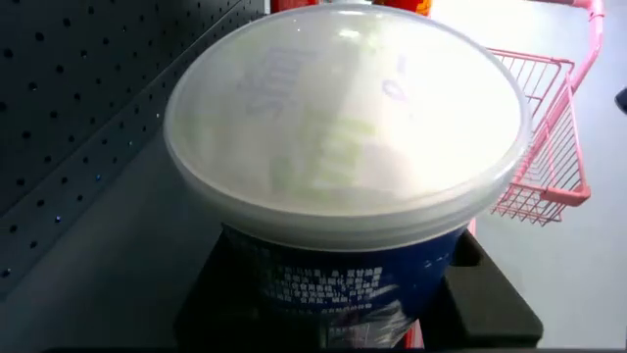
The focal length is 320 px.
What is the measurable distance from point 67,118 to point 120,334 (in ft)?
0.58

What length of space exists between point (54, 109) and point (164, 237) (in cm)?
13.2

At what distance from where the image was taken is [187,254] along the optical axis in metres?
0.26

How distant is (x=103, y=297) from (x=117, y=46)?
222 millimetres

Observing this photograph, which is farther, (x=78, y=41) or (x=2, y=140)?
(x=78, y=41)

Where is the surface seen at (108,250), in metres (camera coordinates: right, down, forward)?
(-0.170, 0.053, 0.262)

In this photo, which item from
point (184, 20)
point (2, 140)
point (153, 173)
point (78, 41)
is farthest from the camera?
point (184, 20)

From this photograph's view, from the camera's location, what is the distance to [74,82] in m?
0.26

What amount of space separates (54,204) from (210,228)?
12.6 centimetres

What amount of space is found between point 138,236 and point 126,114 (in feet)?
0.43

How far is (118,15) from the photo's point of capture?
0.942 ft

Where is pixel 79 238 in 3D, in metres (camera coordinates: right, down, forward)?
(-0.199, 0.044, 0.269)

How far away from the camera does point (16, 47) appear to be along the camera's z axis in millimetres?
215

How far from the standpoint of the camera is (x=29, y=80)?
0.23 metres

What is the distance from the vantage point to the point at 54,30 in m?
0.24

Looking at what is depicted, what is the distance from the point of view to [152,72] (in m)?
0.34

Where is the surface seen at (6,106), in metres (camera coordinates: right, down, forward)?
(-0.210, -0.055, 0.216)

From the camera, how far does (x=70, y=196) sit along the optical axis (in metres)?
0.27

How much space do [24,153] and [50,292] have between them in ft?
0.35

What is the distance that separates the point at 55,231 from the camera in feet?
0.86

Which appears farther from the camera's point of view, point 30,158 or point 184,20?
point 184,20

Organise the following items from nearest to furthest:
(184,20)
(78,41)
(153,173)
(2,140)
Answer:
1. (2,140)
2. (78,41)
3. (153,173)
4. (184,20)

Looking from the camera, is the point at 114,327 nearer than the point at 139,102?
Yes
